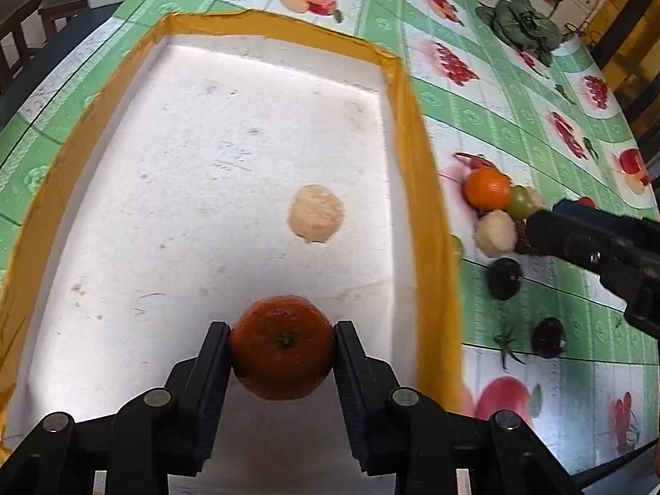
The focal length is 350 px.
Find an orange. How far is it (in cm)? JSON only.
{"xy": [280, 344], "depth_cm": 10.1}
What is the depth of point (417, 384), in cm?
14.5
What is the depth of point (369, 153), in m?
0.232
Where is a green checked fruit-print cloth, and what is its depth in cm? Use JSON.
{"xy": [551, 126], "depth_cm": 34.4}
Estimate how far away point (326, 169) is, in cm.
21.6
